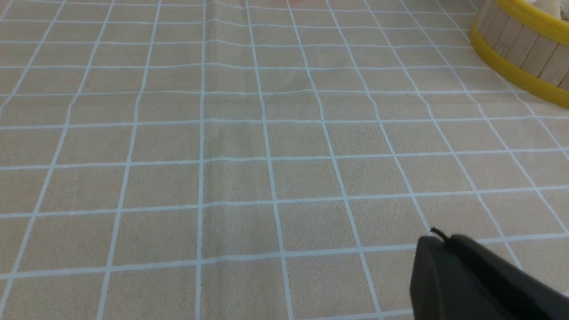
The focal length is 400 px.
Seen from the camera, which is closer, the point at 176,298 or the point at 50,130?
the point at 176,298

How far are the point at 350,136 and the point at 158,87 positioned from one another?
0.163 metres

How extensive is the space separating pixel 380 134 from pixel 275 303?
6.50 inches

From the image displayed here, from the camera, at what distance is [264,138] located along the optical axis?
30.4 centimetres

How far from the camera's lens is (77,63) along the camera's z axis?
13.70 inches

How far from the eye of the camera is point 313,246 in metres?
0.242

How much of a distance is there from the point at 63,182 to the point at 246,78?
6.65 inches

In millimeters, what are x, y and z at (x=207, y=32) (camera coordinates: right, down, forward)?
(-79, -132, 402)

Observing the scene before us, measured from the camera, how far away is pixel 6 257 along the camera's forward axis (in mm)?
219

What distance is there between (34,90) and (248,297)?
0.242 m

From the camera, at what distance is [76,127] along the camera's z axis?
0.293 metres

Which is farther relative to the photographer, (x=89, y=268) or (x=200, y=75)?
(x=200, y=75)

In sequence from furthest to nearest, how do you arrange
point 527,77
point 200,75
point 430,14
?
point 430,14 > point 527,77 > point 200,75

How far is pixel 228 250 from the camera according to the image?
235 mm

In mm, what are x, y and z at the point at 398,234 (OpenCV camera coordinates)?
(71, 44, 254)

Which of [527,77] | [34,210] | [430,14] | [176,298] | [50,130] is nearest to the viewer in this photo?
[176,298]

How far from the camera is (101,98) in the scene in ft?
1.042

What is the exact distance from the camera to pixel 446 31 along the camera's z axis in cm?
45.5

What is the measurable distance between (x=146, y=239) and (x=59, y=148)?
0.102 m

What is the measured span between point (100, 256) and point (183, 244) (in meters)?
0.045

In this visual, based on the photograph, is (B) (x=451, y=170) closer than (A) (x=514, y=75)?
Yes

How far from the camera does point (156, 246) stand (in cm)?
23.2

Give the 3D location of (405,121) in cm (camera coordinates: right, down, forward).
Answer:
(9.9, -3.7, 33.6)
